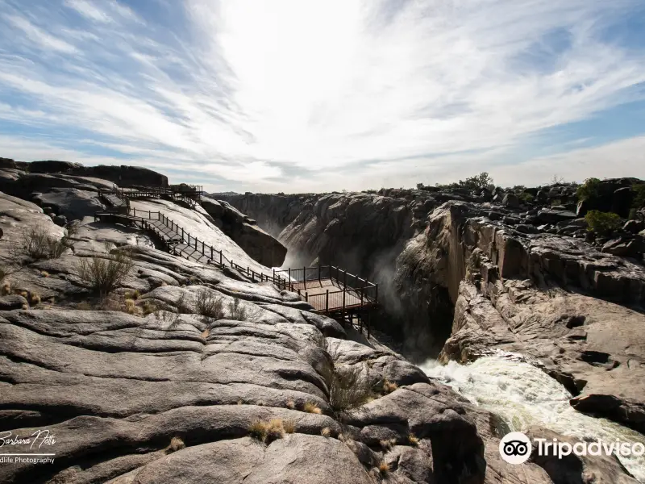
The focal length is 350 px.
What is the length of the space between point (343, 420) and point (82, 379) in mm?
3986

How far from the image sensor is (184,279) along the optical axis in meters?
10.9

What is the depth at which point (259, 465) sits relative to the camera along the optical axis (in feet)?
13.3

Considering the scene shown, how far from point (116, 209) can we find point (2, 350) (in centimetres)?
1847

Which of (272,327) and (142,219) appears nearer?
(272,327)

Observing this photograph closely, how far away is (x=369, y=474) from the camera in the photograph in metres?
4.85

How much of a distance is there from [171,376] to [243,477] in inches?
84.8

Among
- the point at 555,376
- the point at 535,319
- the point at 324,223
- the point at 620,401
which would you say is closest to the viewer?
the point at 620,401

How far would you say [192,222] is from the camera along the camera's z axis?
2642 centimetres

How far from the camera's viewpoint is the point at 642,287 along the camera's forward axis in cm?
1502

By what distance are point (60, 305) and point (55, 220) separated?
46.4ft

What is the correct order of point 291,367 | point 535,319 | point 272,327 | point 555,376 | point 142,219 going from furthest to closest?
point 142,219
point 535,319
point 555,376
point 272,327
point 291,367

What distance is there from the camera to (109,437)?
396cm

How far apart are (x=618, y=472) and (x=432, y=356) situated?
21.6 m

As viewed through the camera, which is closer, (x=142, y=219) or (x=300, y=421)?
(x=300, y=421)

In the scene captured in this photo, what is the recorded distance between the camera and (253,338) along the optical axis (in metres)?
7.37

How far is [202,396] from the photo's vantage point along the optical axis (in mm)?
5014

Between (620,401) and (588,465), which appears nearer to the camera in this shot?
(588,465)

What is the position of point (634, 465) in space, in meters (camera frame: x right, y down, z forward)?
(8.03, 5.75, 9.10)

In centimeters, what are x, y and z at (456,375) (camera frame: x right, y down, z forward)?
(582, 579, 1525)

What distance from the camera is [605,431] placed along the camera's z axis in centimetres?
1022

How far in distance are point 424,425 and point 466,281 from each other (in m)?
20.1

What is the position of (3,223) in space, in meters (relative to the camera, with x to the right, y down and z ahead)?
(-11.42, -0.65, 12.34)
